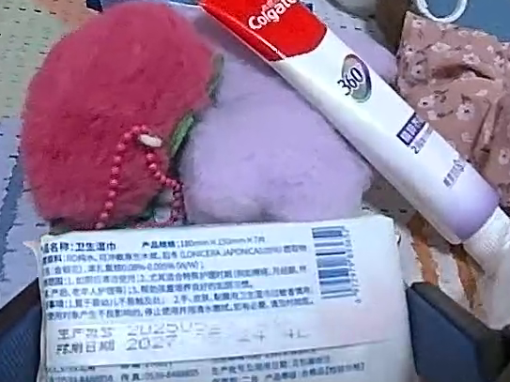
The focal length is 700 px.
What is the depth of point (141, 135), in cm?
18.1
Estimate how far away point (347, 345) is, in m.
0.137
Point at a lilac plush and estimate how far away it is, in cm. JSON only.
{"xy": [264, 157], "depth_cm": 19.5}
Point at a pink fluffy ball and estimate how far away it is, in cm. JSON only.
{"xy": [133, 68], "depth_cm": 18.7}
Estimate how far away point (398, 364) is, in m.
0.137
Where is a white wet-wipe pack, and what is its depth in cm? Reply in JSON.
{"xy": [232, 322], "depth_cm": 13.5}
